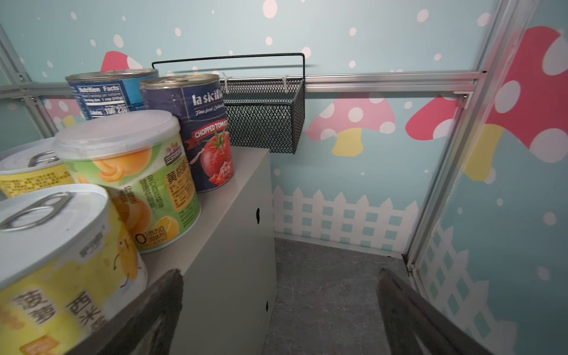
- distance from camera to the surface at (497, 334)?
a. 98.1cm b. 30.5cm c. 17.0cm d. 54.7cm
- b
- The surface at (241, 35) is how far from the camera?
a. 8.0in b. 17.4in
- b
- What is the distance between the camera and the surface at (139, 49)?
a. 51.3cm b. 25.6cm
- a
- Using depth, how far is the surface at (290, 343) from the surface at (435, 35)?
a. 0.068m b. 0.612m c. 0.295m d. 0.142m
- b
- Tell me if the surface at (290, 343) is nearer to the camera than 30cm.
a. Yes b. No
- b
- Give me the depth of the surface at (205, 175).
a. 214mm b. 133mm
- a
